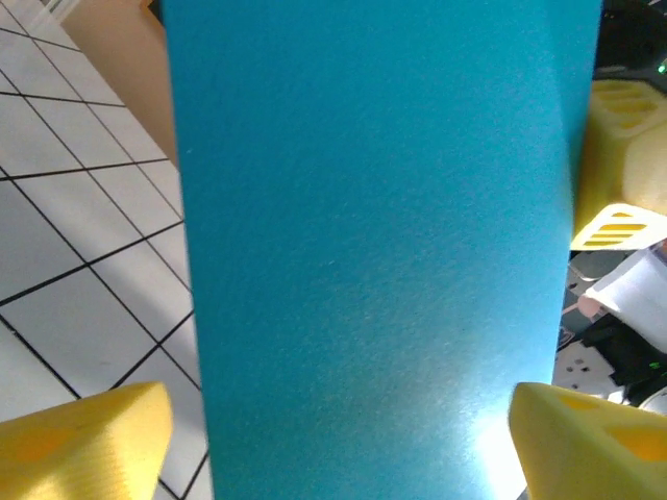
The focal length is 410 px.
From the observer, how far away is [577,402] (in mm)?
80

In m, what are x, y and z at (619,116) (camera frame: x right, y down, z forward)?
(0.073, -0.035, 0.103)

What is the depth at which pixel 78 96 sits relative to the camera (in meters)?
0.54

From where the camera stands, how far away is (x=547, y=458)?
7.9 cm

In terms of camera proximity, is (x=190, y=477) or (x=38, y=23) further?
(x=38, y=23)

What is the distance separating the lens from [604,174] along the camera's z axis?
0.318ft

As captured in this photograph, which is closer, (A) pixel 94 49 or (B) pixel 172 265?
(B) pixel 172 265

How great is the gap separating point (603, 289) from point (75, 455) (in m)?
0.32

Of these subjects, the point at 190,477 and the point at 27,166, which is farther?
the point at 27,166

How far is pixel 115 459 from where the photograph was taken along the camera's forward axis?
0.07 metres

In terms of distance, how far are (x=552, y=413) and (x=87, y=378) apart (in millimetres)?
336

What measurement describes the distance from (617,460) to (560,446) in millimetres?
14

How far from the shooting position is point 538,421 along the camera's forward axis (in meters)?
0.08

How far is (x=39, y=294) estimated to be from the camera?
32.3 centimetres

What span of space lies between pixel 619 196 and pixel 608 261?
193 mm

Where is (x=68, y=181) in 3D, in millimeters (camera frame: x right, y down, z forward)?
(-276, -74, 427)

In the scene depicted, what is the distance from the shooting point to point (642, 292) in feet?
1.01

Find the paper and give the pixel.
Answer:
(375, 240)
